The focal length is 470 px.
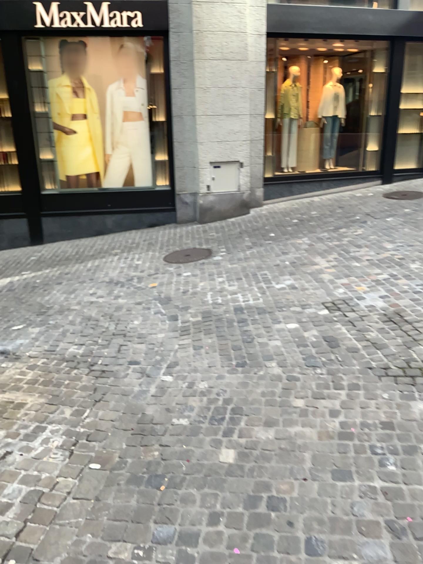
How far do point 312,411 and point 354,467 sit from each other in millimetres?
513

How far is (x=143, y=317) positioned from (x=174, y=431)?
6.62 ft

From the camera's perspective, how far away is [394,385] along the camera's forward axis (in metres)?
2.93

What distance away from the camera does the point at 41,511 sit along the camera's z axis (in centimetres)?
211

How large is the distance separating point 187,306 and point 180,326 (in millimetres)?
501

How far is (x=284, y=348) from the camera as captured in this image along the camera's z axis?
3609mm

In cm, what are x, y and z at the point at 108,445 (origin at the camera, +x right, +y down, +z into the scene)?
(-56, 92, 258)

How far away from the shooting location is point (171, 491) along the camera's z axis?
219 centimetres

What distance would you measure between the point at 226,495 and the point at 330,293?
282cm

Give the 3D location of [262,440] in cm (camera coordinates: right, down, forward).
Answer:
(27, 88, 251)

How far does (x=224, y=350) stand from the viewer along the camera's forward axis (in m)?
3.71

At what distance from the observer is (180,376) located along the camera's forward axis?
131 inches

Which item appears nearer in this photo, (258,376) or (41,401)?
(41,401)

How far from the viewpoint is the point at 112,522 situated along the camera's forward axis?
2.04m

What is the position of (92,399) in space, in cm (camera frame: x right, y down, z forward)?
(-76, 80, 306)

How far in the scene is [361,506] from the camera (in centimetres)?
199

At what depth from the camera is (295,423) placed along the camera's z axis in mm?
2643

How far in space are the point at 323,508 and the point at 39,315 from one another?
11.7 ft

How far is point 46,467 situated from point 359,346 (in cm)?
227
